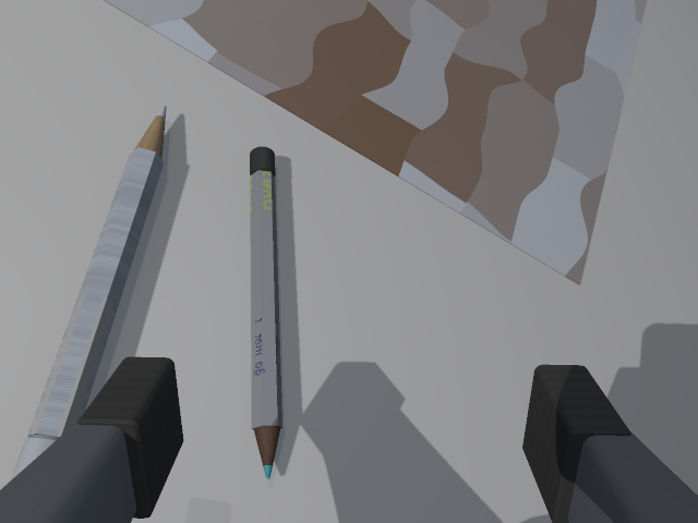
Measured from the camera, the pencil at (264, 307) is 6.7 inches away.
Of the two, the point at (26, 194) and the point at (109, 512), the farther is the point at (26, 194).
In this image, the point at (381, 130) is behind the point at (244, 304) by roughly 2.1 inches.
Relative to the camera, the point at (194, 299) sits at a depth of 6.8 inches.
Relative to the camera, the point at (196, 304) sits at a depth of 6.8 inches.
